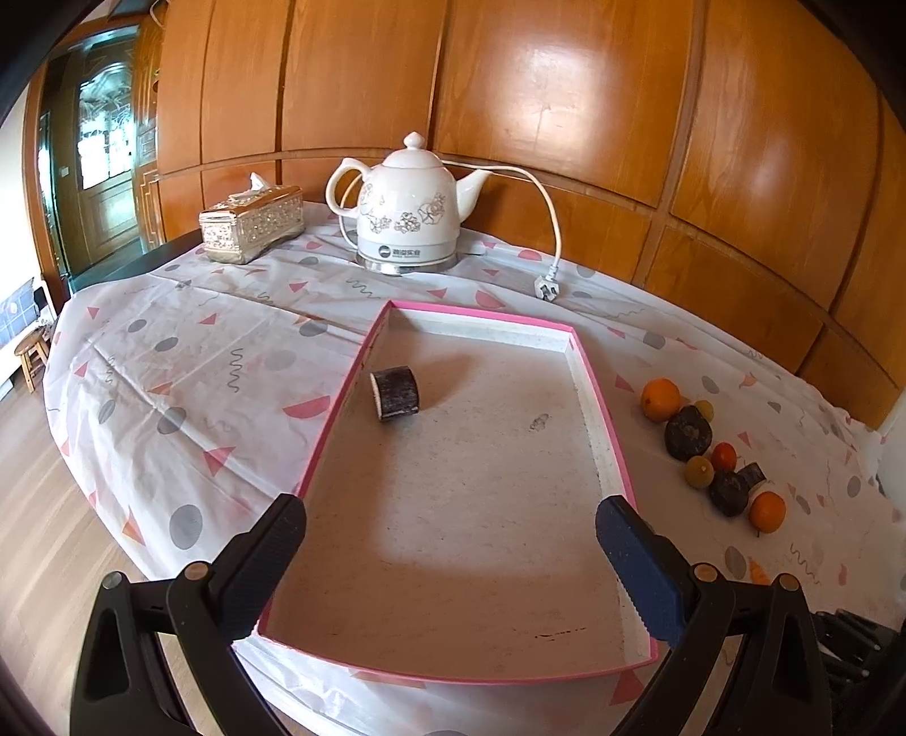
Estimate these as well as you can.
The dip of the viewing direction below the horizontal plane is 38°.
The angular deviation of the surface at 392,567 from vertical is 89°.
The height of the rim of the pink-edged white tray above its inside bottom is 22 millimeters.
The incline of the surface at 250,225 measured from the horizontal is 89°.
